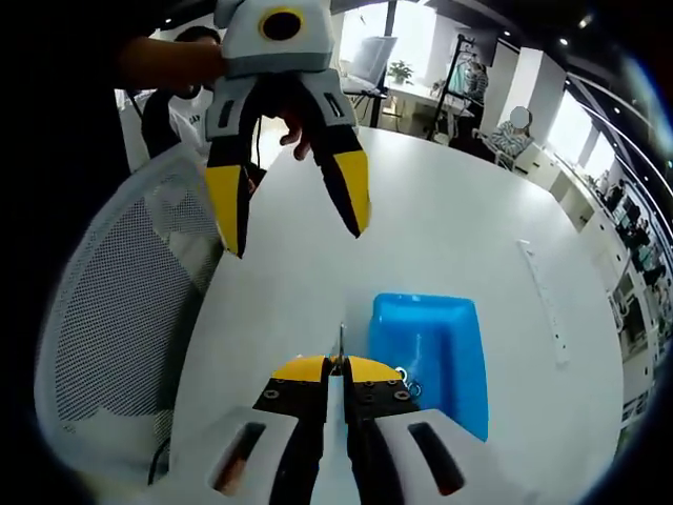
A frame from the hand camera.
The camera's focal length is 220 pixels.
Operator: The surface at (224, 370) — depth?
Robot: about 196 millimetres
Operator: Using depth, how far is the surface at (202, 107) from the surface at (459, 88)?
Robot: about 1777 millimetres
Operator: Give the depth of the surface at (233, 371) relative to the camera.
Robot: about 197 millimetres
Operator: Let me know the depth of the surface at (257, 80).
Robot: about 109 millimetres
Operator: Would you say the surface at (459, 88) or the surface at (392, 394) is farther from the camera?
Robot: the surface at (459, 88)
Operator: How far into the scene is the surface at (148, 236), counting from the camera?
Robot: about 200 millimetres
